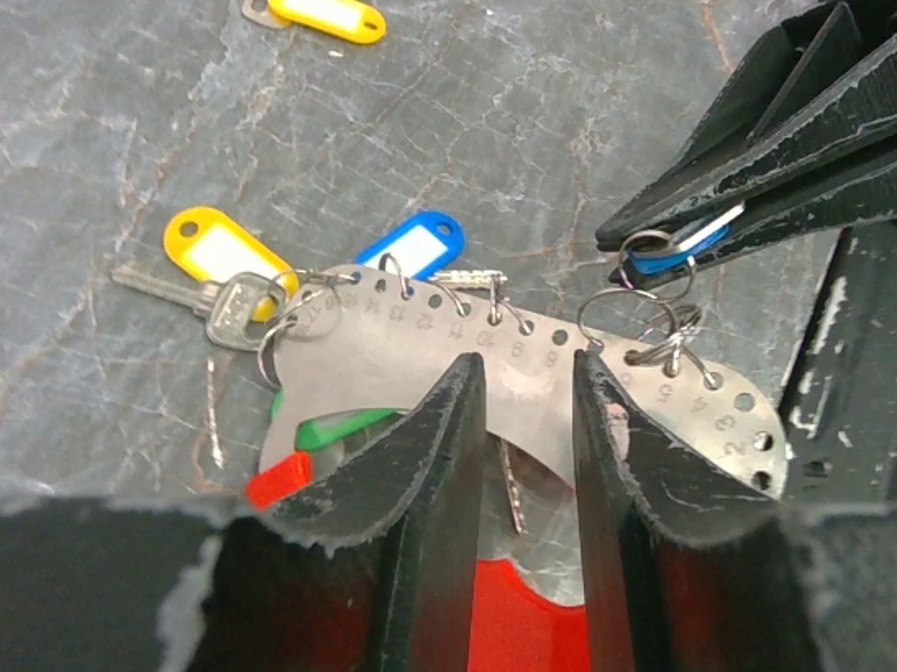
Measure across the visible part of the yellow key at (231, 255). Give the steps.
Physical size ≈ 1.9 cm
Opposite edges: (212, 281), (249, 234)
Size in pixels = √((249 - 212)² + (281 - 234)²) = 60 px
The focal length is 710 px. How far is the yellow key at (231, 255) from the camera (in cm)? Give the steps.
Distance from the camera = focal length × physical size / size in pixels = 710 × 1.9 / 60 = 22.5 cm
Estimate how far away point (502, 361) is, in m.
0.187
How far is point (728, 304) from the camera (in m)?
0.287
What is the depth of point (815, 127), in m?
0.140
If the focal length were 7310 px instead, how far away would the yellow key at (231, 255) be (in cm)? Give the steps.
Distance from the camera = focal length × physical size / size in pixels = 7310 × 1.9 / 60 = 231.5 cm
